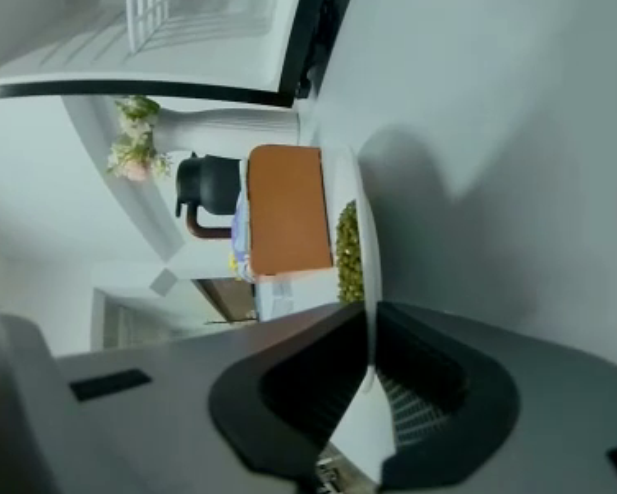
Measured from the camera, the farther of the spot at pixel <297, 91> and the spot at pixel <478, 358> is the spot at pixel <297, 91>.
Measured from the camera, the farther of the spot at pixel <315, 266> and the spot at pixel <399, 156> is the spot at pixel <315, 266>.
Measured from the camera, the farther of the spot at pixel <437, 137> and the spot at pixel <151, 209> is the spot at pixel <151, 209>.
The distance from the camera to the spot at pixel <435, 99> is 9.6 cm.
